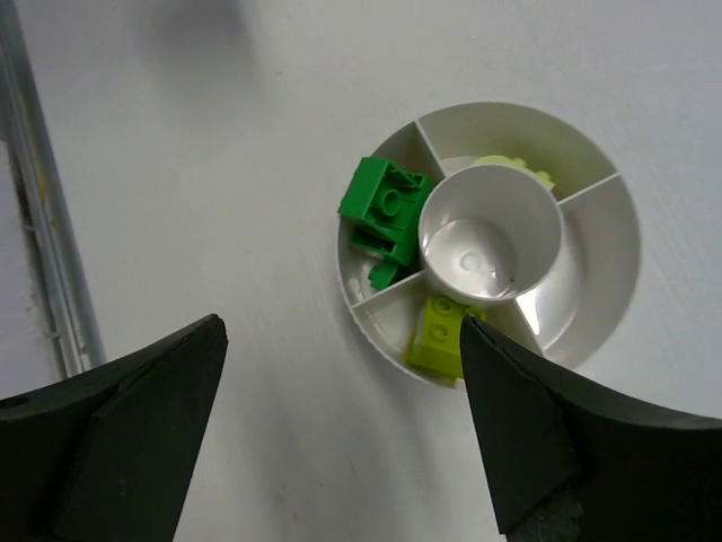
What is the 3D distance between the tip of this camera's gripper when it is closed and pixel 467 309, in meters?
0.096

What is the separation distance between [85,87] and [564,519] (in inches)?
17.67

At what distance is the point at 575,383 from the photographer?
9.1cm

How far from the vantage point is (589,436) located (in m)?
0.069

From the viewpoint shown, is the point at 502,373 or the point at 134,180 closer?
the point at 502,373

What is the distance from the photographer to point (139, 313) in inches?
13.33

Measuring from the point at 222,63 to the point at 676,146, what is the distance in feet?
1.127

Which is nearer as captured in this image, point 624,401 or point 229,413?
point 624,401

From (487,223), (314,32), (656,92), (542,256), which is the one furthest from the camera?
(314,32)

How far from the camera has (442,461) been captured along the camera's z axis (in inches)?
11.62

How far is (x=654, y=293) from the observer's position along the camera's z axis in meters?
0.290

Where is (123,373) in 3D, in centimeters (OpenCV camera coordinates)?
(-5.1, 2.0, 9.4)

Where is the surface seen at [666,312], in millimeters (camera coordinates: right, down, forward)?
(200, 23, 288)

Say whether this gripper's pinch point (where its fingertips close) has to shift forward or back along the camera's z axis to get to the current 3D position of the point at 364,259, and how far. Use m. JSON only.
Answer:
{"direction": "forward", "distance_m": 0.108}

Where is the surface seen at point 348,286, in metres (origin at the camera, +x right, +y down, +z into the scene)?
(-0.007, 0.004, 0.229)

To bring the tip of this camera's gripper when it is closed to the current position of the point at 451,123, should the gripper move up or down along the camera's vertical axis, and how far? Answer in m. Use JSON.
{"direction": "up", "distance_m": 0.100}

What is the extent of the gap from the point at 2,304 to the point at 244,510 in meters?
0.253

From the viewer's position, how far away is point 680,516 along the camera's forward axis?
54 mm

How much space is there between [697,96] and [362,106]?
9.19 inches

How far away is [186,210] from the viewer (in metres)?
0.344

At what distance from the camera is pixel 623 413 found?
0.072m

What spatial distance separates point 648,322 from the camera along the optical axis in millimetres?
288

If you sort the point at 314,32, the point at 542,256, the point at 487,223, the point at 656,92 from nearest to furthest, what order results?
the point at 542,256, the point at 487,223, the point at 656,92, the point at 314,32

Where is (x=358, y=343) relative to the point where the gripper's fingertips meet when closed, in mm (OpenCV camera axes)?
(4, 30, 163)

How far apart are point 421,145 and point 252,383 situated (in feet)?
0.665

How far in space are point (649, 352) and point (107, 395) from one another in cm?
31.3

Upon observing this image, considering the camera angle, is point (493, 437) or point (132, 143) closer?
point (493, 437)
